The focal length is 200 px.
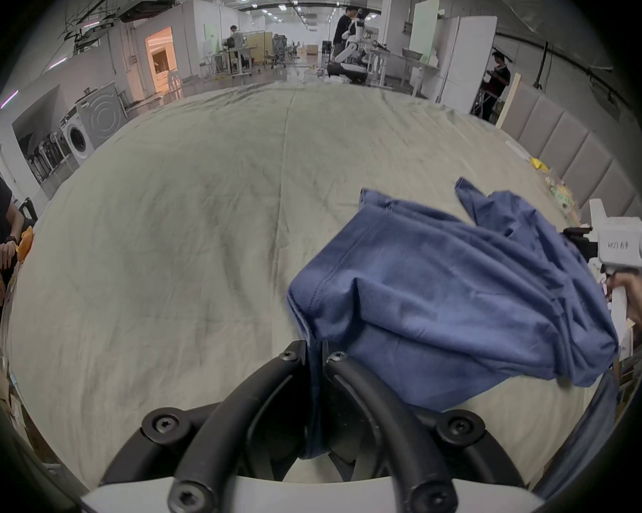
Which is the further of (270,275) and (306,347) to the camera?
(270,275)

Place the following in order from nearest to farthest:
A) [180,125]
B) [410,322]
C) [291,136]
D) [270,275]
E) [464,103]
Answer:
1. [410,322]
2. [270,275]
3. [291,136]
4. [180,125]
5. [464,103]

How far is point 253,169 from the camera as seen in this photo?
8.87 inches

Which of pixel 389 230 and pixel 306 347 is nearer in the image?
pixel 306 347

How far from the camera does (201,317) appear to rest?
5.13 inches

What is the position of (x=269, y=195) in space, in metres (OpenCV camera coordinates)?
(-0.054, -0.063, 0.201)

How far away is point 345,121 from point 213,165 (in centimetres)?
26.0

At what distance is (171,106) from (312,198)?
813 mm

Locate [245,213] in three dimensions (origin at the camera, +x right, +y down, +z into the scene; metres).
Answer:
(-0.074, -0.041, 0.186)

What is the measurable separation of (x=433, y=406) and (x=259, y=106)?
22.80 inches

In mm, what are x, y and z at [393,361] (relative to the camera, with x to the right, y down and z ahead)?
(51, 72, 122)

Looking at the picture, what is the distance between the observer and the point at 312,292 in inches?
5.23

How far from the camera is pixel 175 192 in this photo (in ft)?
0.654

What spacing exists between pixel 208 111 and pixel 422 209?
0.543 meters

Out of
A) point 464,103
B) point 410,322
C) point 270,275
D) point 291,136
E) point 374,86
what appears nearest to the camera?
point 410,322

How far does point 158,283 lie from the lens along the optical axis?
0.455ft

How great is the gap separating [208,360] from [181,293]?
6.0 centimetres

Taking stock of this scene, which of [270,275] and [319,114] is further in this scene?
[319,114]

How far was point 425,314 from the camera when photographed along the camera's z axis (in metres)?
0.130

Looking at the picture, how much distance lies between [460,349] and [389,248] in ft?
0.322

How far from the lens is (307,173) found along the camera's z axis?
0.743 ft

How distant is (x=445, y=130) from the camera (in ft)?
1.320

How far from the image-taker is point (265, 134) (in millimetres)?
283
